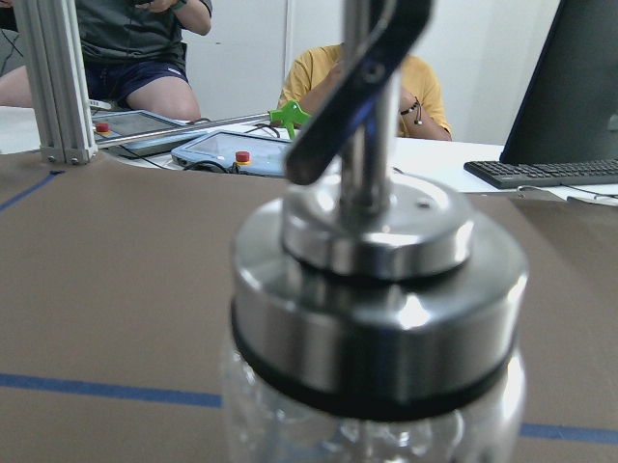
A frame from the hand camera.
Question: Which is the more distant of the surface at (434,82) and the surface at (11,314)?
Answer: surface at (434,82)

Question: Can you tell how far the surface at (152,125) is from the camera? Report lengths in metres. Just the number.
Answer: 1.112

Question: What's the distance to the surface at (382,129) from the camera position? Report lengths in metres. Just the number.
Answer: 0.151

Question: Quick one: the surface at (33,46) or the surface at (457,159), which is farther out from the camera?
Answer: surface at (457,159)

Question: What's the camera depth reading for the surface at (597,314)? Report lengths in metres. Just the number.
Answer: 0.394

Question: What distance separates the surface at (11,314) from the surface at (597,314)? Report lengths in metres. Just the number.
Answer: 0.484

